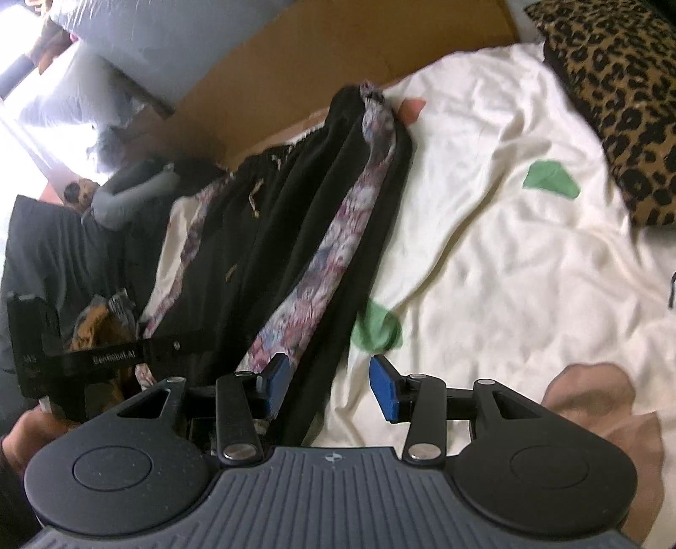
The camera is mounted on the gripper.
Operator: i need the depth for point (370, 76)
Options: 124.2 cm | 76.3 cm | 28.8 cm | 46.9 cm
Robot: 46.9 cm
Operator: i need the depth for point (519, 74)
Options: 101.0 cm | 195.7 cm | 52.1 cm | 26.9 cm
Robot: 26.9 cm
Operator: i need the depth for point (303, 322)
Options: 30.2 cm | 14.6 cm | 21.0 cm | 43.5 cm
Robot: 30.2 cm
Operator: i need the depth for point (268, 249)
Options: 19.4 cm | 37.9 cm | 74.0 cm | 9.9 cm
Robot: 37.9 cm
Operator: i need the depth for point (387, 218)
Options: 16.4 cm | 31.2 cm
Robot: 31.2 cm
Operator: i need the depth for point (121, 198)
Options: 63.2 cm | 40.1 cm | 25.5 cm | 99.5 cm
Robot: 63.2 cm
